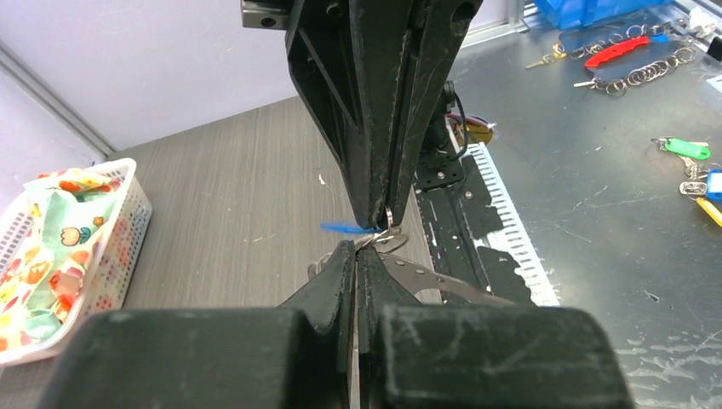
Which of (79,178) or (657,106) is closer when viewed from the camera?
(657,106)

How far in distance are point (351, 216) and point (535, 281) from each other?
0.28 metres

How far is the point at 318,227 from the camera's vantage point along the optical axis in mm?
587

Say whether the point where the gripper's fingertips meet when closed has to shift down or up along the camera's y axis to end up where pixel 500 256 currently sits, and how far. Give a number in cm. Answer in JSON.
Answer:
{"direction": "down", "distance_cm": 4.6}

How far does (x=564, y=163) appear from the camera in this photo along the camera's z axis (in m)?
0.53

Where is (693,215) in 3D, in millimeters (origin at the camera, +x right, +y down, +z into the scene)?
(401, 10, 438)

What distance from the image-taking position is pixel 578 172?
1.695ft

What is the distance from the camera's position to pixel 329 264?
0.12 meters

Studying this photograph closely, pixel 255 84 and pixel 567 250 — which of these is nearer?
pixel 567 250

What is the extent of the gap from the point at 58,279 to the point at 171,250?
0.617 ft

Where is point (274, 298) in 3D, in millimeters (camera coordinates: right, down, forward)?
(-124, 133, 531)

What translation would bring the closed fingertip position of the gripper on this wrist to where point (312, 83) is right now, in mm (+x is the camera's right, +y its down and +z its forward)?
(-18, -70, 5)

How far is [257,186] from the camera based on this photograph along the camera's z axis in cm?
68.8

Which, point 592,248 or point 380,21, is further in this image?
point 592,248

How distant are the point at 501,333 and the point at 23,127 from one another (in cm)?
102.4

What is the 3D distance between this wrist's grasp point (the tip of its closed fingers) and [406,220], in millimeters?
407

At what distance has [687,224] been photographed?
434mm

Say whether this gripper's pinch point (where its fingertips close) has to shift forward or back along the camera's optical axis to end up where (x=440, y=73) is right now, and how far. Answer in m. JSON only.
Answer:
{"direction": "back", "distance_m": 0.030}

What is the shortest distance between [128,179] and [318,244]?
1.178 feet

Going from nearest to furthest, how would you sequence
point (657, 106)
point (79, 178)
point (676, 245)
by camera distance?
point (676, 245) → point (657, 106) → point (79, 178)

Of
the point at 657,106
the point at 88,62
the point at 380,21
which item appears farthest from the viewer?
the point at 88,62

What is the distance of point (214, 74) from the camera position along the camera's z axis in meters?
0.81

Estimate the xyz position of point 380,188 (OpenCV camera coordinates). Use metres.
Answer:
(0.007, -0.007, 0.135)

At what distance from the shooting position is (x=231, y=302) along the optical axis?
547mm

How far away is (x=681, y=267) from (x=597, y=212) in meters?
0.10

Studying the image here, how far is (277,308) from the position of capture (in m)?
0.04

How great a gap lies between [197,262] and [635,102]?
74.6cm
